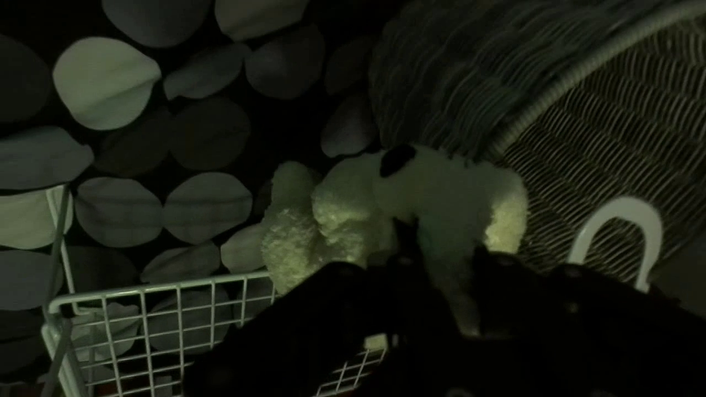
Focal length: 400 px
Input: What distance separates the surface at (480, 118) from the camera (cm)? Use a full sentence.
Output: The surface at (480, 118) appears at a camera distance of 25.2 centimetres.
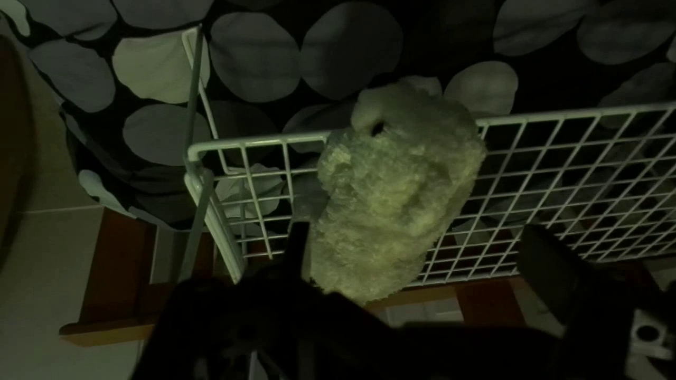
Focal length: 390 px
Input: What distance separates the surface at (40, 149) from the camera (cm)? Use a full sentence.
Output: The surface at (40, 149) appears at a camera distance of 145.0 centimetres.
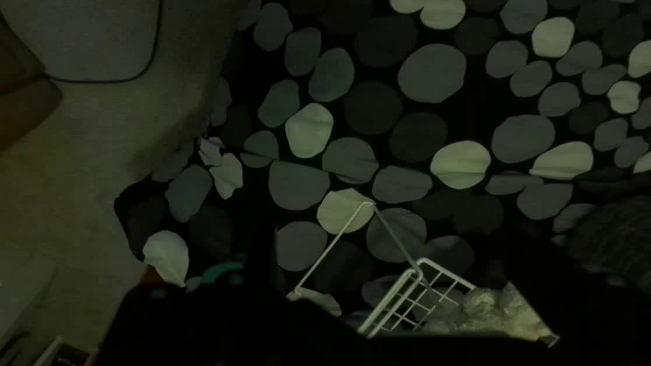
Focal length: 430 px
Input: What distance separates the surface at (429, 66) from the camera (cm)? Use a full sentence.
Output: The surface at (429, 66) appears at a camera distance of 59.5 centimetres.
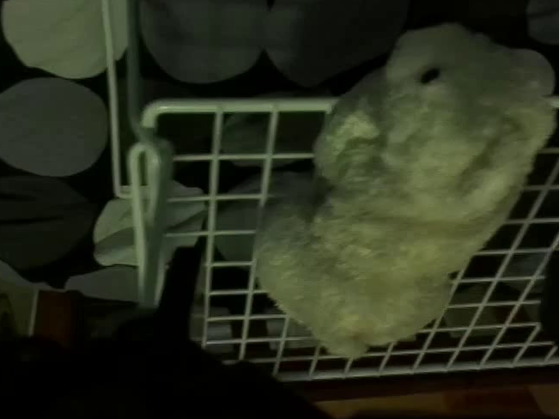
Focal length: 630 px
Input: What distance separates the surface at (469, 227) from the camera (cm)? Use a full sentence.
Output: The surface at (469, 227) appears at a camera distance of 26.9 centimetres.
